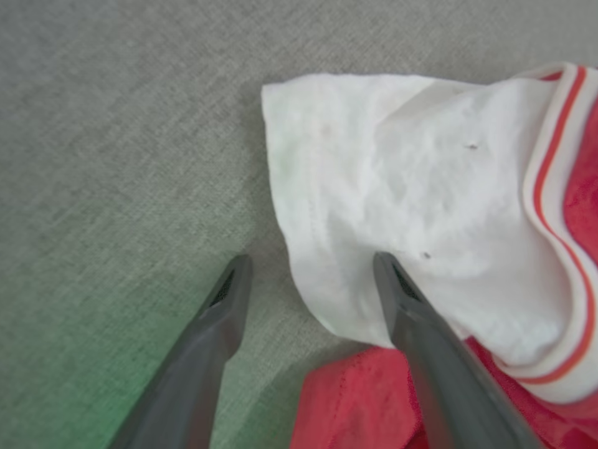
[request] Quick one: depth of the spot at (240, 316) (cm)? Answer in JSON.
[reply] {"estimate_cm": 8.5}
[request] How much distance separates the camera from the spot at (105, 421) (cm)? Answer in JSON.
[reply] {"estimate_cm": 9.6}
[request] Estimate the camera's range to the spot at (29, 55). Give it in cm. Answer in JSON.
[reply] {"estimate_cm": 8.4}
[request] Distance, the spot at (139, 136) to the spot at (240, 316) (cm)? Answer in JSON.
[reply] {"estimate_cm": 6.1}
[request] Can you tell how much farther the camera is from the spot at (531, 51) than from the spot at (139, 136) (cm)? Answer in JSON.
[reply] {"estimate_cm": 7.1}
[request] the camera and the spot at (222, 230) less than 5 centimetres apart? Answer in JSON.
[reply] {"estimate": false}
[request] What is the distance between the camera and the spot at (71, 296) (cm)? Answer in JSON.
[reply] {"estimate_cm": 9.1}
